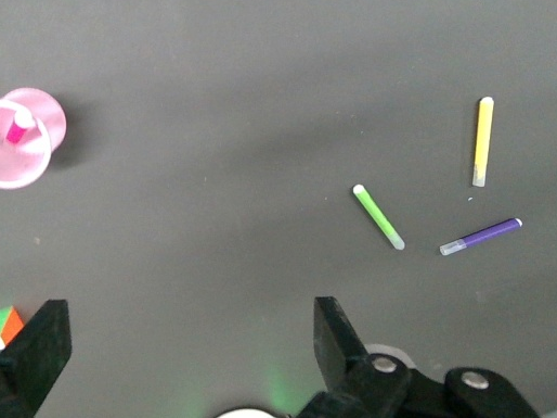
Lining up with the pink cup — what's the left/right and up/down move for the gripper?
Roughly 23 centimeters left and 7 centimeters up.
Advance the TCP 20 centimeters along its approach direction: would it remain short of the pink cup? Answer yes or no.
yes
